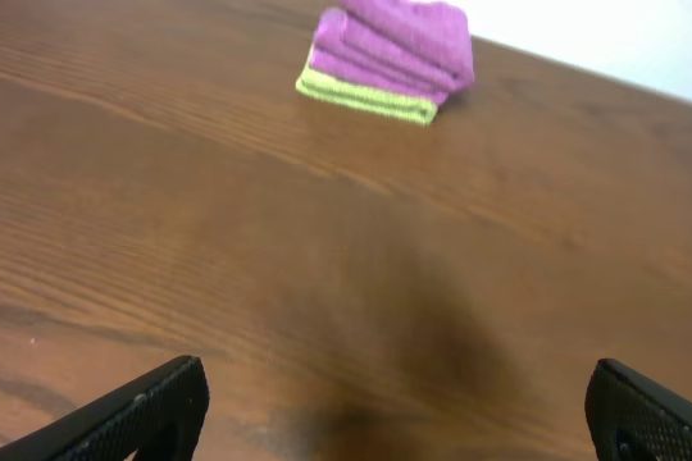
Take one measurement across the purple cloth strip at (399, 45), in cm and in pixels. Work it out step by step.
Actual size ≈ 12.5 cm
Opposite edges: (350, 45), (470, 45)
Size in the image = 470 - 350 = 120 px
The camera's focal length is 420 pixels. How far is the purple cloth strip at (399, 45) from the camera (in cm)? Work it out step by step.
Depth = focal length × actual size / size in the image = 420 × 12.5 / 120 = 43.8 cm
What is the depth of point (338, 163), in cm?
39.4
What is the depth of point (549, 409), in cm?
29.1
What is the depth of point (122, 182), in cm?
33.8
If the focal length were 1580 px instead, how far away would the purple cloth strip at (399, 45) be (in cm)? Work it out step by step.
Depth = focal length × actual size / size in the image = 1580 × 12.5 / 120 = 164.6 cm
